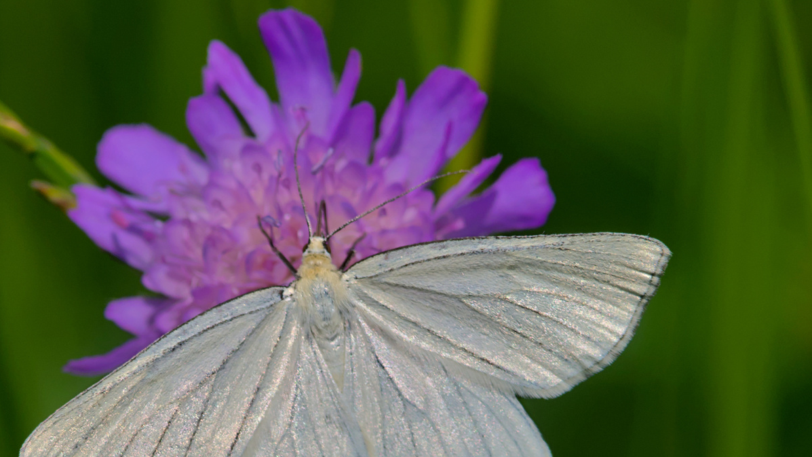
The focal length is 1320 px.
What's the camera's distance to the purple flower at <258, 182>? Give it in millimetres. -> 78 mm
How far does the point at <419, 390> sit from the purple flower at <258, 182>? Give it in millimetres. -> 17 mm
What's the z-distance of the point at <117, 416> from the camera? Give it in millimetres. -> 68 mm
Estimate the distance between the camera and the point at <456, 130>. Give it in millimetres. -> 75 mm
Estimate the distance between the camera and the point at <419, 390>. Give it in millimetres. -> 71 mm
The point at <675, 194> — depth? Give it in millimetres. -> 84 mm
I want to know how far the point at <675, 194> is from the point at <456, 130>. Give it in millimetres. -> 18 mm
